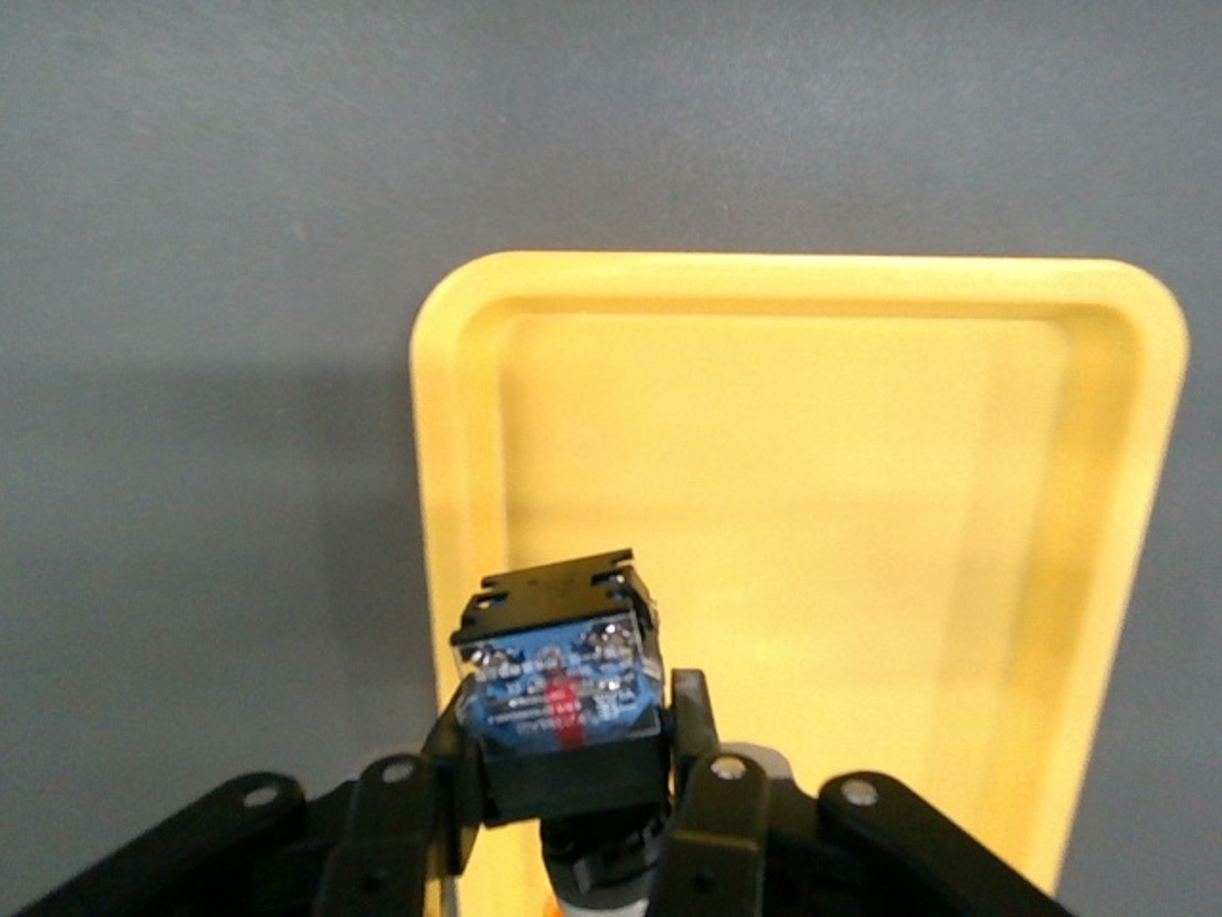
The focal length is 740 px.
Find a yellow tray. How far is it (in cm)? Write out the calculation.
Pixel: (871, 469)
Edges: (414, 411), (1130, 587)
Span in the image = sqrt((1130 - 414)**2 + (587 - 411)**2) = 737 px
True span ~ 27.4 cm
Depth = focal length * true span / span in the image = 740 * 27.4 / 737 = 27.5 cm
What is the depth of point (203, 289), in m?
0.273
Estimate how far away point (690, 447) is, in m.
0.289
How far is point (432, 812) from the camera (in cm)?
10.8
